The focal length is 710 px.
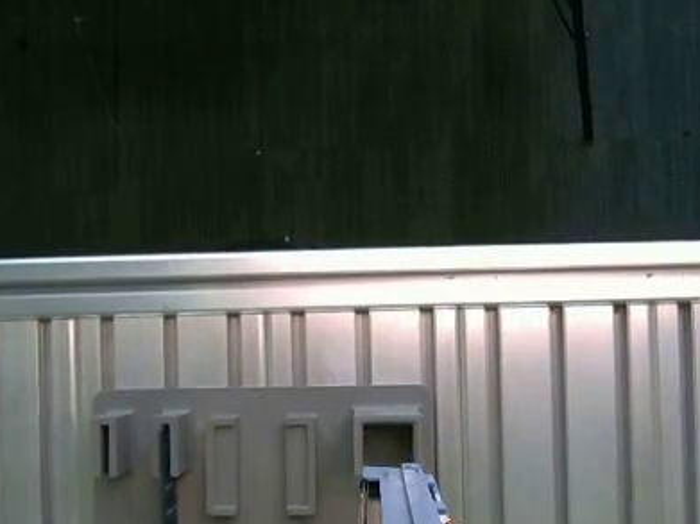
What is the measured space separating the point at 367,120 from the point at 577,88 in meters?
0.376

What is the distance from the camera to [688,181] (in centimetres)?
125.8

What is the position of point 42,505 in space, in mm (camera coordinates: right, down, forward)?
(-191, 151, 428)

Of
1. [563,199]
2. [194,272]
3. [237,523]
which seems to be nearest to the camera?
[237,523]

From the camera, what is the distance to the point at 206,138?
1.299 metres

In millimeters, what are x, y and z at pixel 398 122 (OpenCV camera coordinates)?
(86, -245, 1287)

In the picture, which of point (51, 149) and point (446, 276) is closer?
point (446, 276)

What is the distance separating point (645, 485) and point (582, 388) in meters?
0.071

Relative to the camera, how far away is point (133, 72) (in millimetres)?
1319

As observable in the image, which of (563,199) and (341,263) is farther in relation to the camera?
(563,199)

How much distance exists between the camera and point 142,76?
4.322 ft

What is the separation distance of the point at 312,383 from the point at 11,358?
0.188 m

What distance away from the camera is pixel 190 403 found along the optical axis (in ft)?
1.391

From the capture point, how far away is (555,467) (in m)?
0.421

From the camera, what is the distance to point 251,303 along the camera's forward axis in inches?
17.22

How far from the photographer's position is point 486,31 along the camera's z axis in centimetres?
129.9

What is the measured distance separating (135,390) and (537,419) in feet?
0.809

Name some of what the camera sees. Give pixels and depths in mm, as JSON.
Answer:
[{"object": "grey fixture plate", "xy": [264, 508], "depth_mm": 413}]
